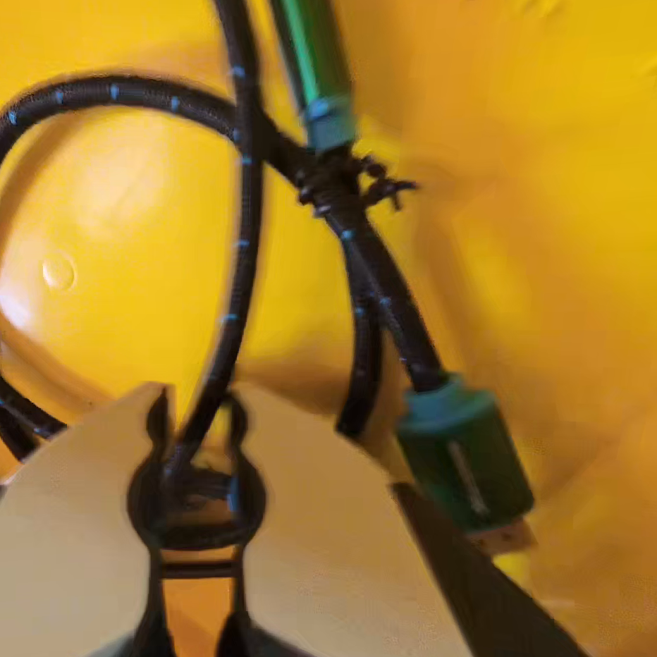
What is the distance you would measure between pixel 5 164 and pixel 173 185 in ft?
0.160

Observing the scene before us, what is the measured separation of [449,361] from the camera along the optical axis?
0.136 metres

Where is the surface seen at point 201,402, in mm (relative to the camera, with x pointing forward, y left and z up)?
(127, 29, -17)

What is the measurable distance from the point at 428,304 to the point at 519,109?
38 millimetres

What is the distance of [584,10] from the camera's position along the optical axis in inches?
4.57

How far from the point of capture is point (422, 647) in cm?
6.7

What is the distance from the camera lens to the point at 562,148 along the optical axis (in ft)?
0.408

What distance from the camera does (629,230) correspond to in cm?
12.6

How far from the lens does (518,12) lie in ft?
0.395

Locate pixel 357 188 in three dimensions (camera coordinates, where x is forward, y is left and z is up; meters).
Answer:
(0.120, -0.004, 0.025)

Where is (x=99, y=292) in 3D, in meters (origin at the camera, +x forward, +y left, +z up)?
(0.148, 0.062, 0.010)

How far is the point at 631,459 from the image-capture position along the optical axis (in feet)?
0.418

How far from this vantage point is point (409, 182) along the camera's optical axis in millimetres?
124

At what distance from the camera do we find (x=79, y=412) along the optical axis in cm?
15.7
